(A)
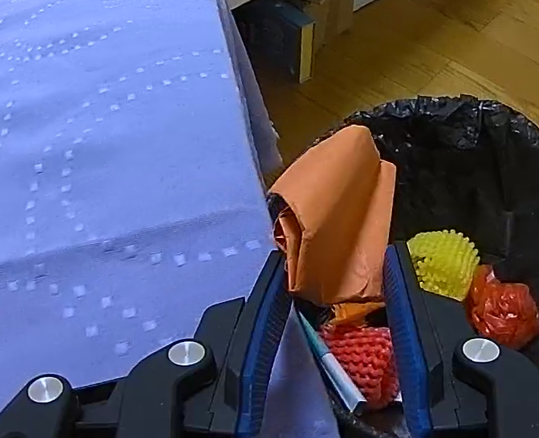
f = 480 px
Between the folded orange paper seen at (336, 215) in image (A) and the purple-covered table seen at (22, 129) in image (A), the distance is fourteen centimetres.
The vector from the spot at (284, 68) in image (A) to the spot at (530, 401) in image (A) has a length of one hundred five centimetres.
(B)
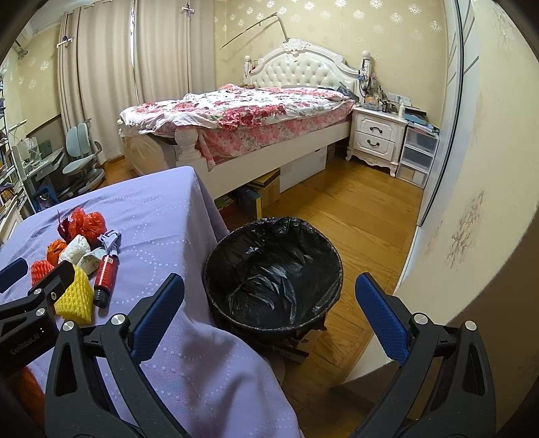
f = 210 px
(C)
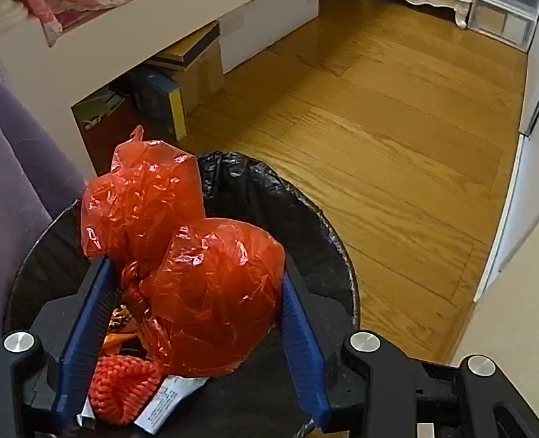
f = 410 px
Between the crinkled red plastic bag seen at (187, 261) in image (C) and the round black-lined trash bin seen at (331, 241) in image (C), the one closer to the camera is the crinkled red plastic bag.
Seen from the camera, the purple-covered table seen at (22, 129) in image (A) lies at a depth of eighteen centimetres.
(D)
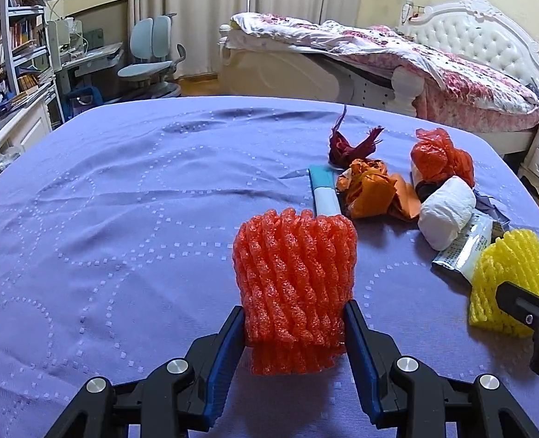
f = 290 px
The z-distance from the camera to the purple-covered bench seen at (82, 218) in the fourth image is twenty-one centimetres.
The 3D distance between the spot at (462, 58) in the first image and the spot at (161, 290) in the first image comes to one hundred eighteen centimetres.
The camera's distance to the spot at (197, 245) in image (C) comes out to ten centimetres.
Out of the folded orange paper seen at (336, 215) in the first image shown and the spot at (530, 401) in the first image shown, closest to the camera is the spot at (530, 401) in the first image shown.
